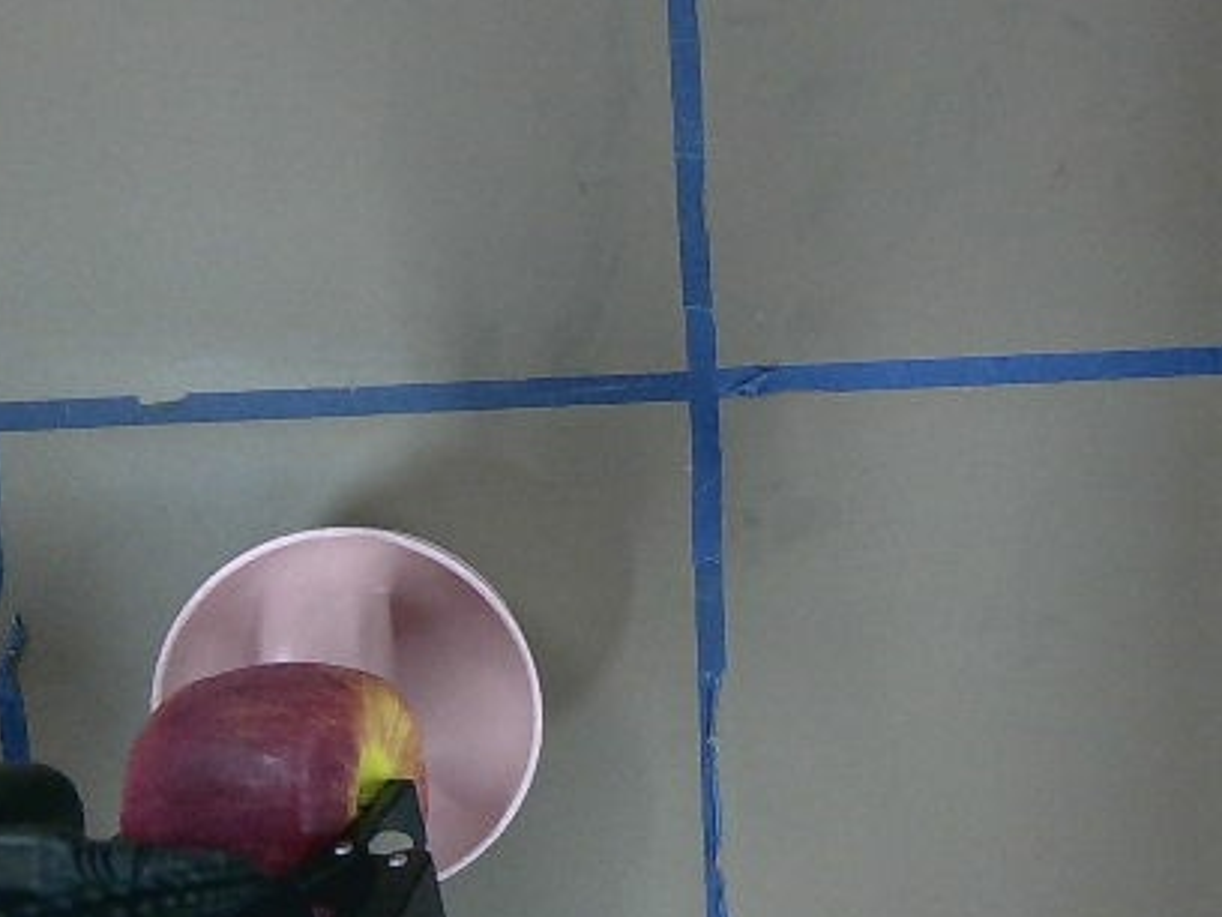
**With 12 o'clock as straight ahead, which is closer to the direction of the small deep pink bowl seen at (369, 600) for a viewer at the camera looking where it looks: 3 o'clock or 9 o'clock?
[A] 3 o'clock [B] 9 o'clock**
B

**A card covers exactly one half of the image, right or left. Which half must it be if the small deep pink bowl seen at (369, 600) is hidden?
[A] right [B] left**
B

